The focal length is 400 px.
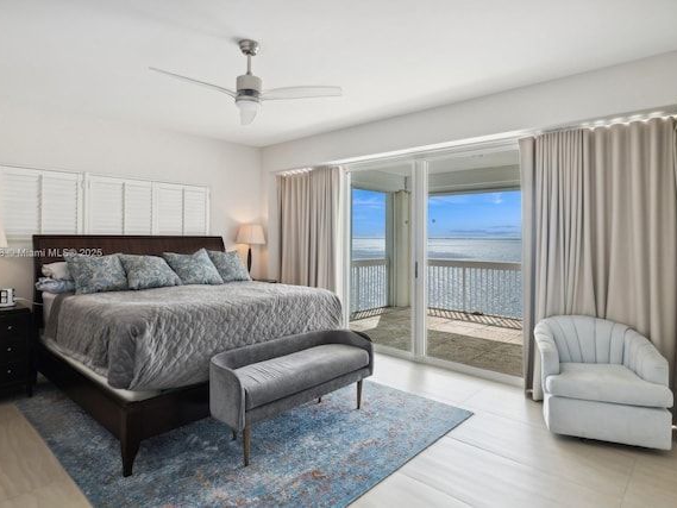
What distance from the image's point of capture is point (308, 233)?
5.39 metres

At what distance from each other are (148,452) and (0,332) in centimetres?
179

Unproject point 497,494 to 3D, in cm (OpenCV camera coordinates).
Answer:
(86, 129, 219)

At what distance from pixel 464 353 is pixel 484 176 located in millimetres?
1859

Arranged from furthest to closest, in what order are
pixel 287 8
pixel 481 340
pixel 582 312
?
1. pixel 481 340
2. pixel 582 312
3. pixel 287 8

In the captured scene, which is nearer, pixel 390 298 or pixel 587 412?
pixel 587 412

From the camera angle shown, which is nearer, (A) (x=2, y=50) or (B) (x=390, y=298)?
(A) (x=2, y=50)

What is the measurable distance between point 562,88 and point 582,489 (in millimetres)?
2855

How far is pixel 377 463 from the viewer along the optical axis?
246 cm

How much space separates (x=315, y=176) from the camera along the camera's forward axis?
5.32 metres

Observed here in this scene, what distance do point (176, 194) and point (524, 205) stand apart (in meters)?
3.90

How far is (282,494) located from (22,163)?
12.6 feet

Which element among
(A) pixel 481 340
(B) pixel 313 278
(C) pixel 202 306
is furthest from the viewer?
(B) pixel 313 278

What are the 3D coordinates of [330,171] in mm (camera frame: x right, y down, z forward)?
(-110, -1053, 5163)

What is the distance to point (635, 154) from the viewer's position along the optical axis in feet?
10.0

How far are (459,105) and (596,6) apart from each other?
157 centimetres

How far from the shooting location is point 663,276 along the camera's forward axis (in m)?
2.98

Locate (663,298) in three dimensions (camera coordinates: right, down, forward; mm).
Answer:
(2359, 320, 2977)

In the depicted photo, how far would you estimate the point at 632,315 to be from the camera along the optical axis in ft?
10.2

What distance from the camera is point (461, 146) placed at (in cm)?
409

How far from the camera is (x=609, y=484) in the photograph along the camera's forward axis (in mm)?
2277

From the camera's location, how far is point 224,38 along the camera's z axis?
8.70 feet

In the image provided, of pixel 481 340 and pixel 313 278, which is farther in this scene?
pixel 313 278
